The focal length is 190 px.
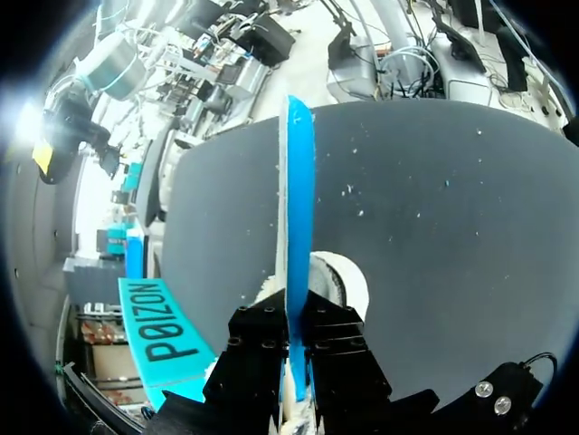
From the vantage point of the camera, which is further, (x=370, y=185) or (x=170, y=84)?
(x=170, y=84)

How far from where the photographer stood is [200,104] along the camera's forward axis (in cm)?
228.2

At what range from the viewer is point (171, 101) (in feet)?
7.90

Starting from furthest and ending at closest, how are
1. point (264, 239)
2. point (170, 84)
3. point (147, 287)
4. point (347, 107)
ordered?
point (170, 84), point (147, 287), point (264, 239), point (347, 107)

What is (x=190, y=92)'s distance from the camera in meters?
2.58

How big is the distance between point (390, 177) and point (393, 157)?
0.02m

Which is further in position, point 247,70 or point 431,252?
point 247,70

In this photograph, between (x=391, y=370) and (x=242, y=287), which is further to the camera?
(x=242, y=287)

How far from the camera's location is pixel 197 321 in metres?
0.31

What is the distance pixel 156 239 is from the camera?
3.287 ft

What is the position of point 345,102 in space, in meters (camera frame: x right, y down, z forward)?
(0.055, -0.133, 0.177)

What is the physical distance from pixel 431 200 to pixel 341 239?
0.08 m

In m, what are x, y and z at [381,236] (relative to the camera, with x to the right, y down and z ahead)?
(0.069, 0.011, 0.143)

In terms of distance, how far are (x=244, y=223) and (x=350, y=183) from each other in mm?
146

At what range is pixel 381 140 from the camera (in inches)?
5.88

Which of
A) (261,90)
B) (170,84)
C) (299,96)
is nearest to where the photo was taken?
(299,96)

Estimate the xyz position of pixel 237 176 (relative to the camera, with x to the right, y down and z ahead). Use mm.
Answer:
(-86, -69, 272)

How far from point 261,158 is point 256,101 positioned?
1727mm

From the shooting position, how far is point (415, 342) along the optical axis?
109 mm

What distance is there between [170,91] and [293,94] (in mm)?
2755

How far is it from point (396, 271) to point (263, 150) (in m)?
0.21

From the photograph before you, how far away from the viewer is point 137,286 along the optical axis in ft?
1.21

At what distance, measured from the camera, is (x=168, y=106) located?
242.0 centimetres
